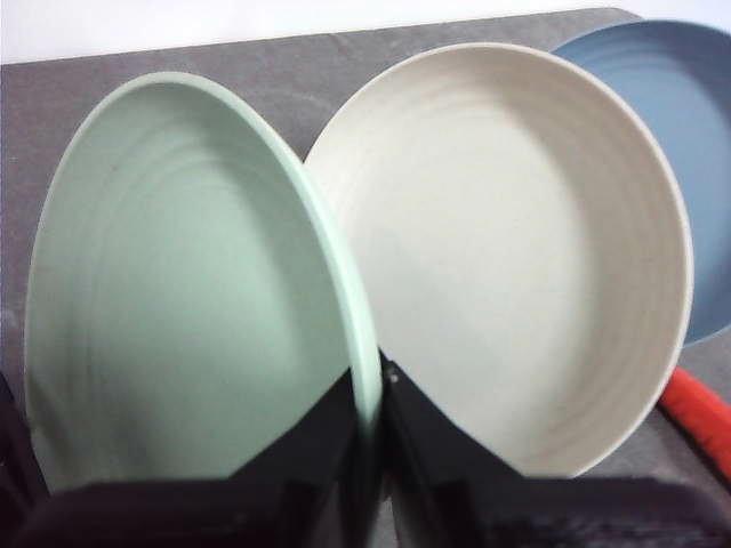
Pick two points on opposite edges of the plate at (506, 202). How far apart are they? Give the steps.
Physical span ≈ 18.6 cm
Edges: (367, 86), (661, 388)
Span in the image = sqrt((661 - 367)^2 + (388 - 86)^2) = 421 px
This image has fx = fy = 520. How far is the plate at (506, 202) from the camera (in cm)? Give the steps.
Depth = focal length * physical span / span in the image = 520 * 18.6 / 421 = 23.0 cm
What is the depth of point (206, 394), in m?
0.18
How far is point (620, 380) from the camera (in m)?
0.19
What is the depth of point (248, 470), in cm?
8.1
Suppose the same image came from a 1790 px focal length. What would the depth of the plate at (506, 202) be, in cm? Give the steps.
Depth = focal length * physical span / span in the image = 1790 * 18.6 / 421 = 79.1 cm
